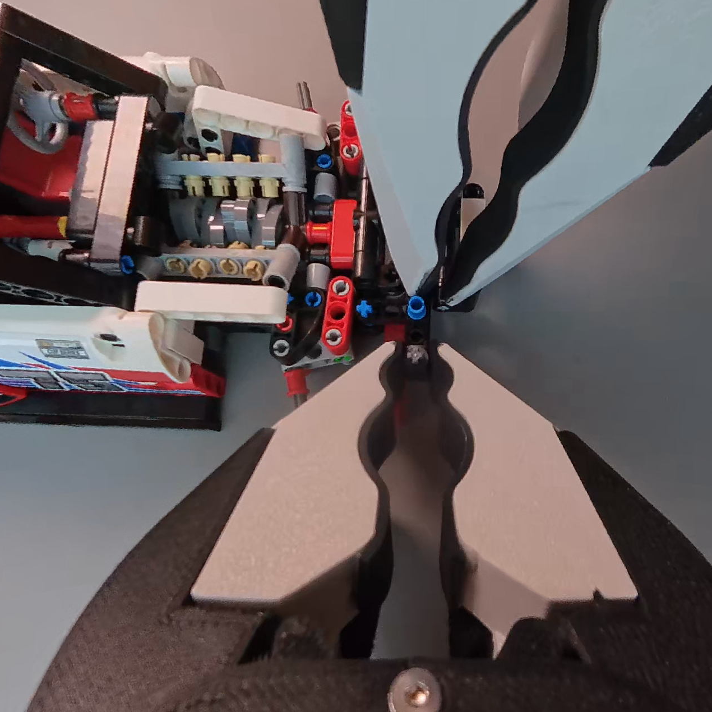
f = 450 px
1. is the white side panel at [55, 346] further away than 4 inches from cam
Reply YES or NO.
YES.
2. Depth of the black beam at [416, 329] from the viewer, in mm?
The depth is 143 millimeters.
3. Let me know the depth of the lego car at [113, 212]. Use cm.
I'd say 13 centimeters.
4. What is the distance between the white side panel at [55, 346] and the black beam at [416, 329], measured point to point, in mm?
About 99 millimeters, straight-line.
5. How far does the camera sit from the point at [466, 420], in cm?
It's about 10 centimeters away.
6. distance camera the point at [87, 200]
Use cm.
The point at [87, 200] sits about 13 centimeters away.
